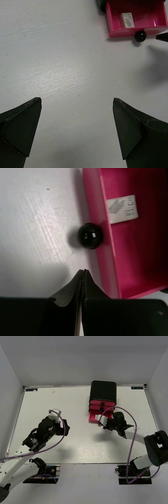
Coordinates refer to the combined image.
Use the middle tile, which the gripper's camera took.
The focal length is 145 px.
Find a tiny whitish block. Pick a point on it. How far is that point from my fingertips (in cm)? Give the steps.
Where the fingertips would meet: at (83, 273), depth: about 14.9 cm
Tiny whitish block: at (122, 209), depth: about 17.8 cm
Ahead = object depth - fingertip depth = 17.8 - 14.9 = 2.9 cm
Right of the fingertips: about 4.7 cm
Down from the fingertips: about -7.5 cm
Distance = sqrt(ahead^2 + right^2 + down^2) = sqrt(2.9^2 + 4.7^2 + (-7.5)^2) = 9.3 cm
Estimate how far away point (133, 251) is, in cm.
21.2
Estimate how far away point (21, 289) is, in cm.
16.0
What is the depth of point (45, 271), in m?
0.170
